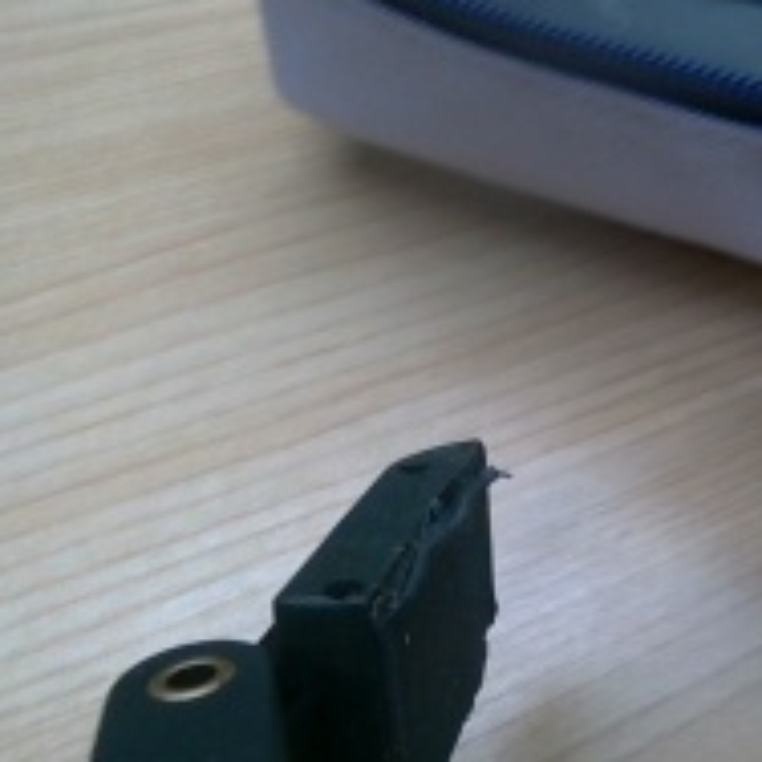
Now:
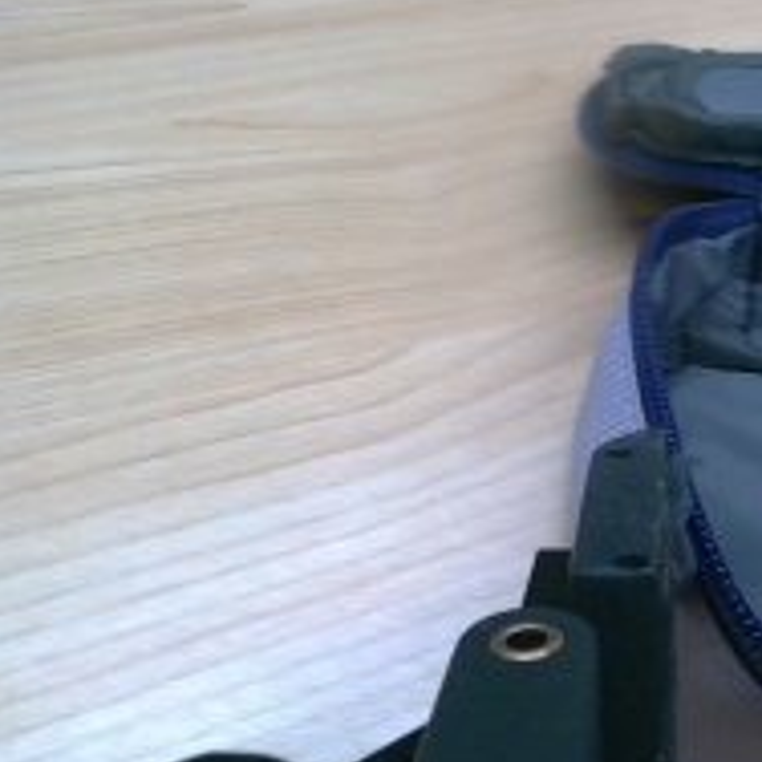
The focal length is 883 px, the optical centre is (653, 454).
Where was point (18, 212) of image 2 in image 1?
[146, 42]
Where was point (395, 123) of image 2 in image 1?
out of view
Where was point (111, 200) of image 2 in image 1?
[230, 25]
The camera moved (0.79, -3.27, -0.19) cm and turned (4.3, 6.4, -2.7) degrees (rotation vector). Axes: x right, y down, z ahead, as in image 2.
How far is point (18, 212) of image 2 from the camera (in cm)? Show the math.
In image 1: (146, 42)
Lens distortion: too large to triangulate
Depth: about 20.0 cm
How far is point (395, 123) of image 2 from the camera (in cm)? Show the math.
In image 1: out of view, so can't triangulate
Depth: about 23.5 cm
